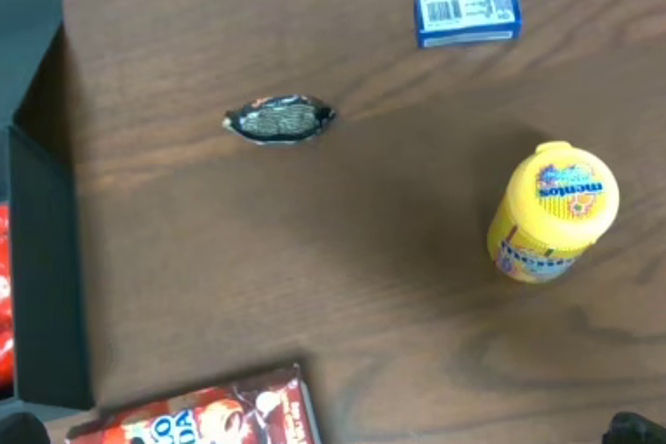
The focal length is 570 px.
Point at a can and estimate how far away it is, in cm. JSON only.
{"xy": [557, 211], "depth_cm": 29.4}
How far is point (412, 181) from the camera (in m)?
0.408
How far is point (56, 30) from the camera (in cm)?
47.8
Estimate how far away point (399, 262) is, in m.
0.388
